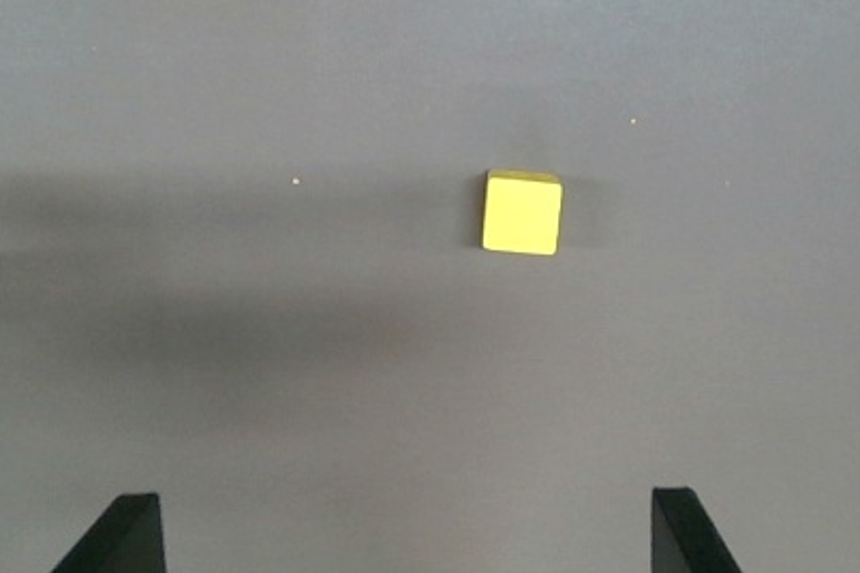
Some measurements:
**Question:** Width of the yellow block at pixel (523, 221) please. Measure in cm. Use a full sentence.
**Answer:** Side to side, the width of the yellow block at pixel (523, 221) is about 4.9 centimeters.

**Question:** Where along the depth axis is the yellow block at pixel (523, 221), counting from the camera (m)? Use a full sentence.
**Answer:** From where the picture was taken, the yellow block at pixel (523, 221) is about 0.562 meters away.

